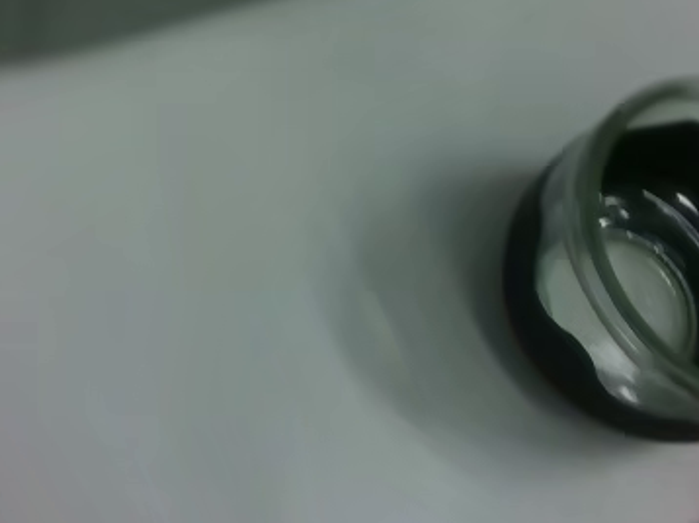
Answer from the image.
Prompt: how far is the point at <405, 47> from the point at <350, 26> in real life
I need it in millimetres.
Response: 15 mm

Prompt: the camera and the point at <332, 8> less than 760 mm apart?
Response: yes

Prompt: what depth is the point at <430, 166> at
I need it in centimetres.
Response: 30 cm

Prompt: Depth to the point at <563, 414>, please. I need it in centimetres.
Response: 29 cm

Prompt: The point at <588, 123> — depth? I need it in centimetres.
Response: 32 cm

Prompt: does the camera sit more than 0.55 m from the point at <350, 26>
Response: no

